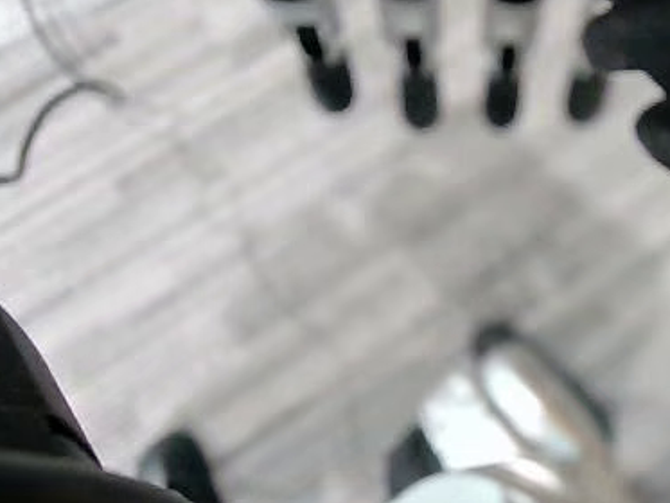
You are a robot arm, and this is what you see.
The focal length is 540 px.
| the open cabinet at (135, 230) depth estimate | Not in view. |
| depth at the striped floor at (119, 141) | 59.9 cm. |
